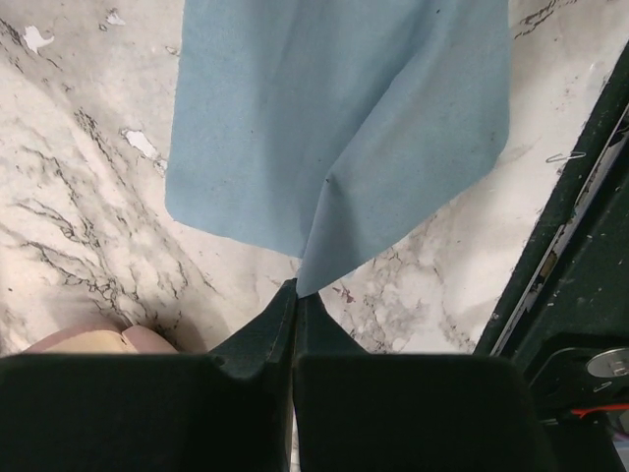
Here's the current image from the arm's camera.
range point (x=37, y=181) to point (x=28, y=95) (mm) ... 38
range point (x=480, y=124) to point (x=573, y=401) (mm) ... 213
range point (x=436, y=184) to point (x=517, y=448) (mm) ... 122
closest to lens, point (x=37, y=181) or point (x=28, y=95) ... point (x=28, y=95)
